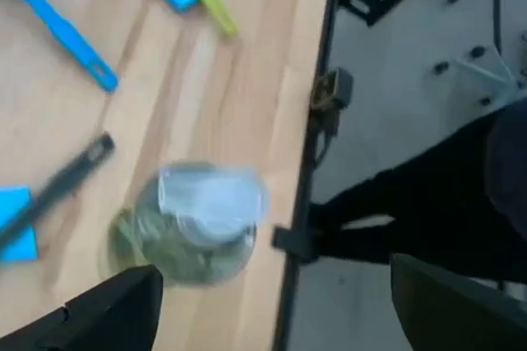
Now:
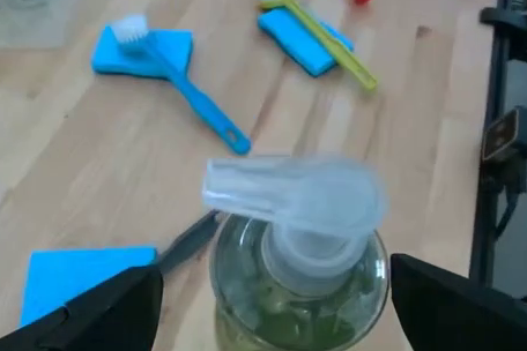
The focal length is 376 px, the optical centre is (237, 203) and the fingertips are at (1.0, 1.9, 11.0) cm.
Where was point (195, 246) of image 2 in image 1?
[70, 184]
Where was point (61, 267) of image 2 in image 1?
out of view
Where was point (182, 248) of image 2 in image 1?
[58, 189]
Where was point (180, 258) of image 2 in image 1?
[58, 197]
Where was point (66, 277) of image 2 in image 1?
out of view
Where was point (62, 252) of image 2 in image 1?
out of view
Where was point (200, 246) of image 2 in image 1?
[75, 184]
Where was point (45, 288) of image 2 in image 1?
out of view
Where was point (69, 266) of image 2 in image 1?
out of view
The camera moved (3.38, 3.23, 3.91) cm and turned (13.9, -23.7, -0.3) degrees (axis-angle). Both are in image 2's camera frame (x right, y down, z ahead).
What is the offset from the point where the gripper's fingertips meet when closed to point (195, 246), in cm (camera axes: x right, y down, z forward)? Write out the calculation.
Same point in image 1: (70, 184)
Lens distortion: small
Corrected for the turn = (70, 184) rotated by (-13.9, 23.7, 0.3) degrees = (235, 275)
Disparity in x = 235 - 195 = 40 px
Pixels from centre = 235 - 237 = -2 px
Depth = (focal length * move right - pixels from centre * move ahead) / disparity = (376 * 3.38 - (-2) * 3.91) / 40 = (1270.88 - (-7.82)) / 40 = 1278.7 / 40 = 32.0 cm
Right of the camera = (x - centre x) * depth / focal length = (195 - 237) * 32.0 / 376 = -3.6 cm
Down from the camera = (y - centre y) * depth / focal length = (246 - 203) * 32.0 / 376 = 3.7 cm
From the fingertips = (right, down, depth) - fingertips = (-3.6, 3.7, 32.0) - (1.0, 1.9, 11.0) = (-4.6, 1.8, 21.0) cm
If I closed now, would that point be between the fingertips? no
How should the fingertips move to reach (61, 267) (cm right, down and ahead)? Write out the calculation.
Same point in image 1: out of view, so can't triangulate
Depth by eye: about 31.1 cm
Right of the camera = (x - centre x) * depth / focal length = (61 - 237) * 31.1 / 376 = -14.6 cm
Down from the camera = (y - centre y) * depth / focal length = (267 - 203) * 31.1 / 376 = 5.3 cm
From the fingertips = (right, down, depth) - fingertips = (-14.6, 5.3, 31.1) - (1.0, 1.9, 11.0) = (-15.6, 3.4, 20.1) cm
If I closed now, would that point be between the fingertips? no
